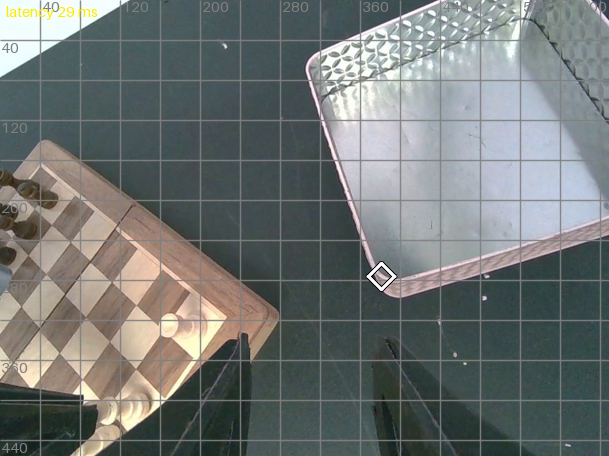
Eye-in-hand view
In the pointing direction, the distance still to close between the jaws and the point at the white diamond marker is 97 mm.
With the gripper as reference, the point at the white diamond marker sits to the right.
